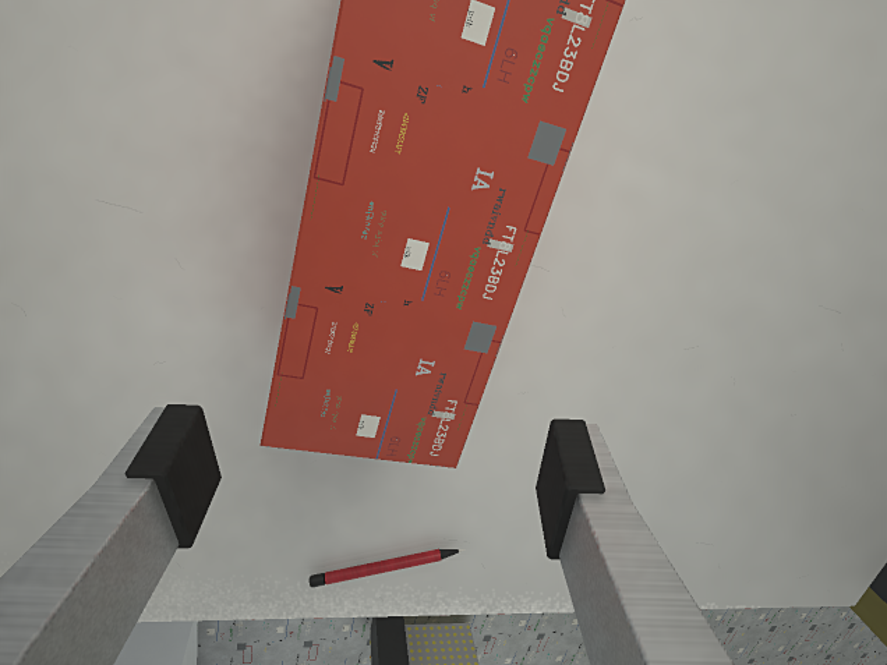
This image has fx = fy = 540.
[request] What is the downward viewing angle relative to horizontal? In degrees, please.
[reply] 62 degrees
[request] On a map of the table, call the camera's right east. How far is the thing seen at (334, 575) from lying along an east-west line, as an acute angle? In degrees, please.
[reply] 5 degrees
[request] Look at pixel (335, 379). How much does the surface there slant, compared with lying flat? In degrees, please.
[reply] 0 degrees
